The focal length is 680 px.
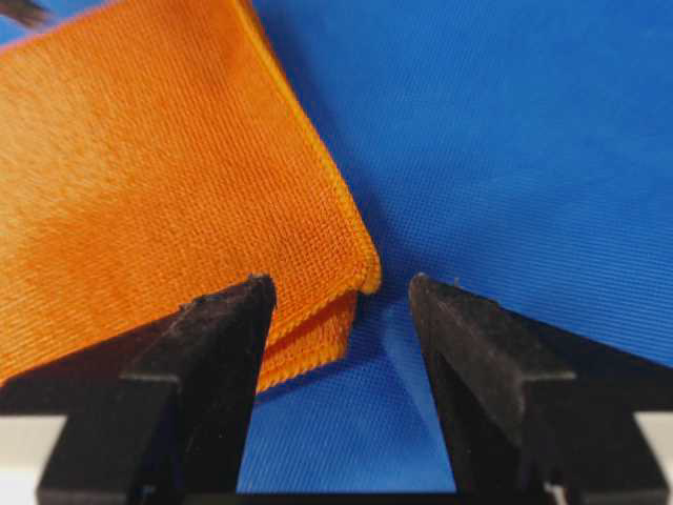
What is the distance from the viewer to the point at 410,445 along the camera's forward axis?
0.663 feet

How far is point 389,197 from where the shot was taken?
0.738ft

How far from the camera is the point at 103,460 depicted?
8.0 centimetres

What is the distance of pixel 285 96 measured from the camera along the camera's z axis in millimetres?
222

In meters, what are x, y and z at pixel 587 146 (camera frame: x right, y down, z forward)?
(0.084, -0.038, 0.226)

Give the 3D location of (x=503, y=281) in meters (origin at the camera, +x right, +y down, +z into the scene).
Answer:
(0.054, 0.006, 0.214)

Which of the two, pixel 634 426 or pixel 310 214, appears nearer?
pixel 634 426

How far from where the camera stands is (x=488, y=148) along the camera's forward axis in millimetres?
228

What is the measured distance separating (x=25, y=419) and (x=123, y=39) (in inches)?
7.21

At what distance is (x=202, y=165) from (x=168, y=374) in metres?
0.133

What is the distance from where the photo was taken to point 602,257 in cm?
21.5

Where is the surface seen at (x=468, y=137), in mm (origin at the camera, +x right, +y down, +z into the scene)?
(46, -42, 230)

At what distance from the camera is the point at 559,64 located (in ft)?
0.772

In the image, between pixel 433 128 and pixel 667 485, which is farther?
pixel 433 128

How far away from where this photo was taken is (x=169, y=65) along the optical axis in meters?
0.233

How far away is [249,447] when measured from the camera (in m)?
0.204

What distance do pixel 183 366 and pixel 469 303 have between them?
5.7 centimetres

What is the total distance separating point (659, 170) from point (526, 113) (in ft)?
0.153

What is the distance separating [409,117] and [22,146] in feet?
0.426

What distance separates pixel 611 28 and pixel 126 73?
0.169 meters

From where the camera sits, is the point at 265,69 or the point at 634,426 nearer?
the point at 634,426
